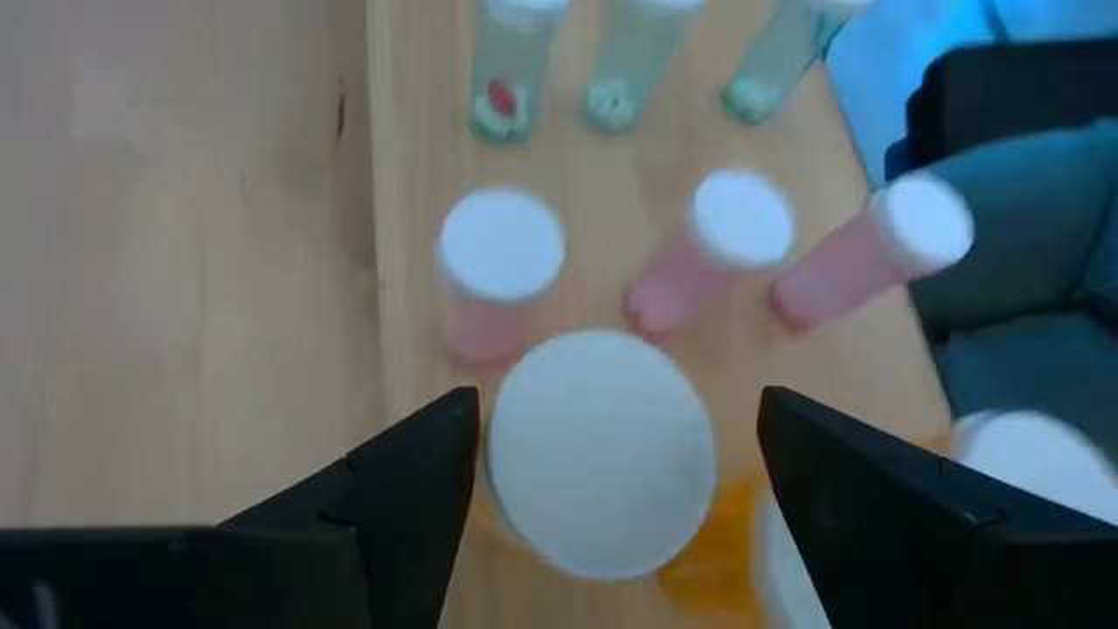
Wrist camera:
Suppose the pink medicine bottle near 905,236 is dragged straight away from the wide white cap near 600,455. Which way does it move in the camera's view, left or right?

Right

To widen the gap between the pink medicine bottle near 905,236 and the wide white cap near 600,455, which way in the picture should the pink medicine bottle near 905,236 be slid, right or left?

Right

